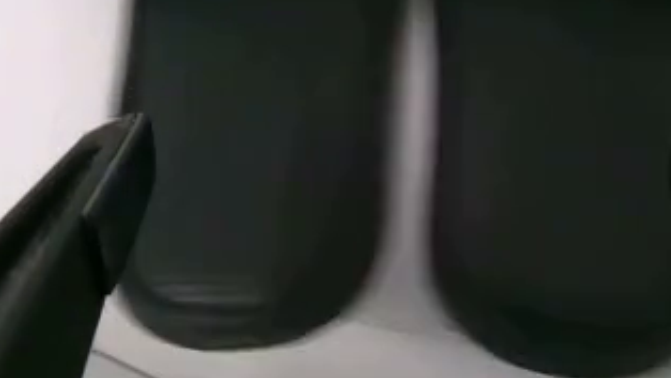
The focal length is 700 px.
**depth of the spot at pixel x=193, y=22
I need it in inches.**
8.0 inches

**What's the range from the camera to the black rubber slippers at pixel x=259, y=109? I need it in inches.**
7.5 inches

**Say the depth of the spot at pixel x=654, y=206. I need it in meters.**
0.171 meters

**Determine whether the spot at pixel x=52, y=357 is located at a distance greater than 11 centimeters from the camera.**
No

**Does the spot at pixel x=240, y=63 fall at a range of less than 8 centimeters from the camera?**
No

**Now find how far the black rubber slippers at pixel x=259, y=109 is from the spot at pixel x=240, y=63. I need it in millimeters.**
16 millimeters

